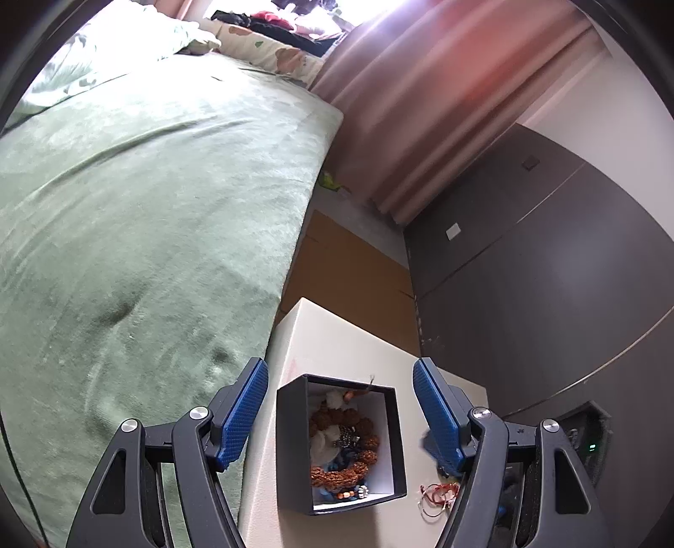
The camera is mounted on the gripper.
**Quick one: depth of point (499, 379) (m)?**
~0.747 m

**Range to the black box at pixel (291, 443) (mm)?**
~181 mm

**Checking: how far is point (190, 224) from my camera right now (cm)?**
~27.7 cm

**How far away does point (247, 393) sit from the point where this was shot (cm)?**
~9.0 cm

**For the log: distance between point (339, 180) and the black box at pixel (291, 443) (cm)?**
~158.4 cm

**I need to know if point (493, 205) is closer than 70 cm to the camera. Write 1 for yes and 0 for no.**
0

